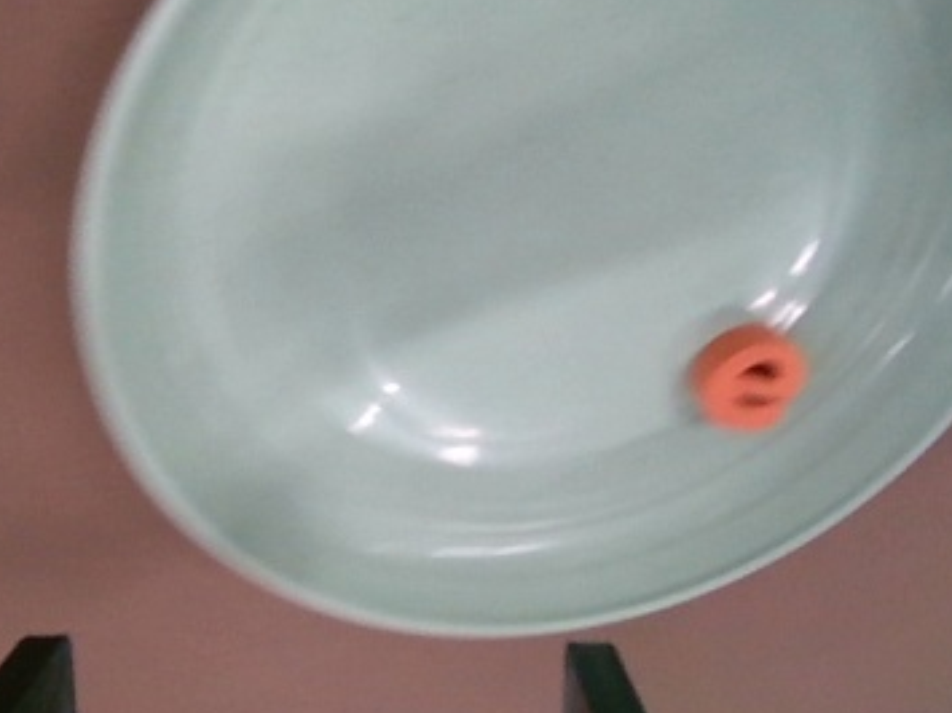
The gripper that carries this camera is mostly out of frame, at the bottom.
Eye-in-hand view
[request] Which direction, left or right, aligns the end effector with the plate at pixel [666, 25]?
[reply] right
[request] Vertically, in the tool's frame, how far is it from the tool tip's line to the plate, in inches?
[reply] up by 4.3 inches
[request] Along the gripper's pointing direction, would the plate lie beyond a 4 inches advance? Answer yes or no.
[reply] no
